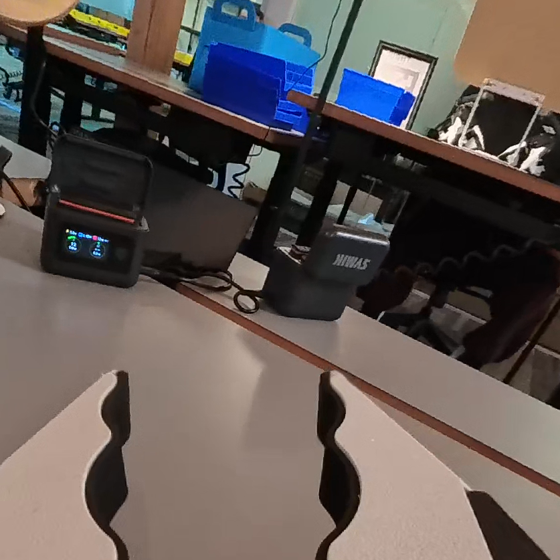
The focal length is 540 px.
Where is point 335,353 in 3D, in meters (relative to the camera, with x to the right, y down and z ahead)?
(0.046, 0.068, 0.462)

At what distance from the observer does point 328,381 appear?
12.6cm

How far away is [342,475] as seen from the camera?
0.096 m

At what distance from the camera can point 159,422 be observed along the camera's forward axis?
0.282 meters

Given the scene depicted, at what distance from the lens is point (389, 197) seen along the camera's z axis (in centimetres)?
237.8

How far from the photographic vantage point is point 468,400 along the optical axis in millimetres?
464

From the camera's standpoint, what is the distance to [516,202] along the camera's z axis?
163.5 cm

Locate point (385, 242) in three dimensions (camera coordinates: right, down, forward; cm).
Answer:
(8.7, -2.2, 49.6)

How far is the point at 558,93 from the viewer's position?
4.921 ft

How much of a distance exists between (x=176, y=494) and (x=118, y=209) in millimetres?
267

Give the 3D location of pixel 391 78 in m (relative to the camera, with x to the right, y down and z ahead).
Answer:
(0.438, -0.759, 2.587)

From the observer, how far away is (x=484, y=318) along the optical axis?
3509 millimetres

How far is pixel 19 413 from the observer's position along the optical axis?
246 millimetres
